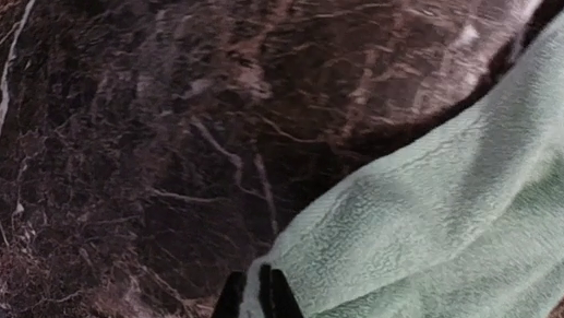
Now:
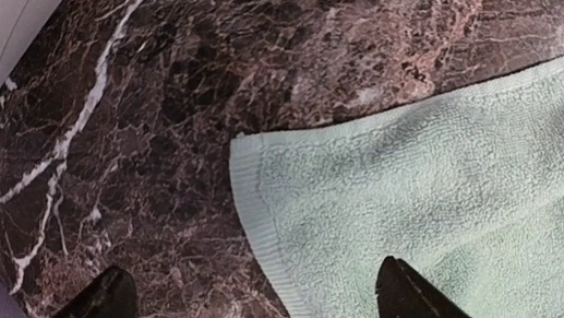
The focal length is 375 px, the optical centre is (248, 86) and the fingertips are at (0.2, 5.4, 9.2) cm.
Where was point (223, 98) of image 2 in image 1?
[88, 100]
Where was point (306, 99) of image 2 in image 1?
[148, 95]
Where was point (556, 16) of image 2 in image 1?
out of view
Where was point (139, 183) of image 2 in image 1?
[43, 178]
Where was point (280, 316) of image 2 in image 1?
[170, 288]
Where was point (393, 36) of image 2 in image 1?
[216, 27]
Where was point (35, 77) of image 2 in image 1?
out of view
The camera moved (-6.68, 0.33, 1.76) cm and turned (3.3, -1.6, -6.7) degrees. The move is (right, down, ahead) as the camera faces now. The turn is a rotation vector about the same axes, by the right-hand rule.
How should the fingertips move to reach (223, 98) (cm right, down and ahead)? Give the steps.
In image 1: (88, 100)
Lens distortion: too large to triangulate
Estimated depth ≈ 16.4 cm
Right of the camera = (x − centre x) × depth / focal length = (223 − 248) × 16.4 / 375 = -1.1 cm
Down from the camera = (y − centre y) × depth / focal length = (98 − 86) × 16.4 / 375 = 0.5 cm
Offset = (right, down, depth) − fingertips = (-1.1, 0.5, 16.4) − (0.2, 5.4, 9.2) = (-1.3, -4.9, 7.2) cm
Between the fingers? no
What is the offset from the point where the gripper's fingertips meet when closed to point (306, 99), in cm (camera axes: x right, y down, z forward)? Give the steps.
In image 1: (148, 95)
Lens distortion: small
Without the rotation = (148, 95) rotated by (-3.3, 1.6, 6.7) degrees = (157, 105)
Parallax in x = 157 − 306 = -149 px
Pixels from centre = 157 − 248 = -91 px
Depth = (focal length × move right − pixels from centre × move ahead) / parallax = (375 × (-6.68) − (-91) × 1.76) / (-149) = (-2505 − (-160.16)) / (-149) = -2344.84 / (-149) = 15.7 cm
Right of the camera = (x − centre x) × depth / focal length = (306 − 248) × 15.7 / 375 = 2.4 cm
Down from the camera = (y − centre y) × depth / focal length = (99 − 86) × 15.7 / 375 = 0.5 cm
Offset = (right, down, depth) − fingertips = (2.4, 0.5, 15.7) − (0.2, 5.4, 9.2) = (2.2, -4.9, 6.5) cm
Between the fingers? no
